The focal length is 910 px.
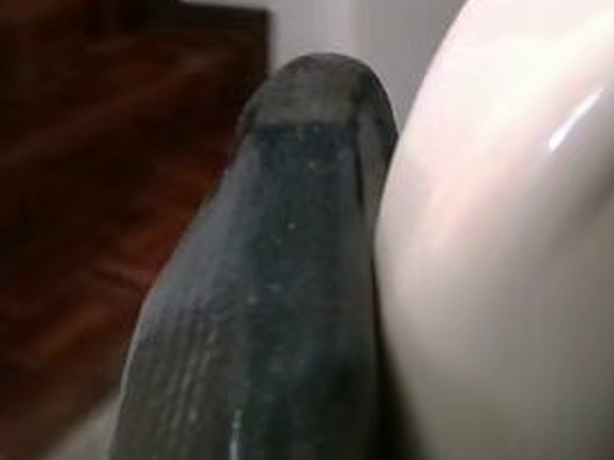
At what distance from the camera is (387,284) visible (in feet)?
0.205

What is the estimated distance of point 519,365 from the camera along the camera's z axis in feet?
0.195

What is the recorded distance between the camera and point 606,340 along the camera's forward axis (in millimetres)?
59

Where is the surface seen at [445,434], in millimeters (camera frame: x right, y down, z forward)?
(9, 13, 62)

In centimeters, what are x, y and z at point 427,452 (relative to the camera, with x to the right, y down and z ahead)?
(0.8, 1.5, 6.2)

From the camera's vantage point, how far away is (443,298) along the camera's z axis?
0.194ft

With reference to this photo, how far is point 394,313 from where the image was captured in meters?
0.062

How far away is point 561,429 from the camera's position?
0.203ft

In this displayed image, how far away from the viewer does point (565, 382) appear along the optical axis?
60mm

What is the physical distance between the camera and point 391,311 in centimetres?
6.2

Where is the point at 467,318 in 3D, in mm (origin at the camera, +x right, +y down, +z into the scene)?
(10, 6, 59)

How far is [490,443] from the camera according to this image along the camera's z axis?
6.2 centimetres
